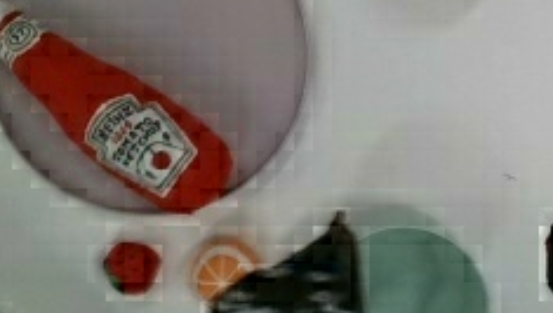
* **the green cup at (422, 292) camera depth:** 20.8 inches
* **viewer distance to pixel (34, 208):** 20.8 inches
* **depth of the orange slice at (224, 267):** 19.9 inches
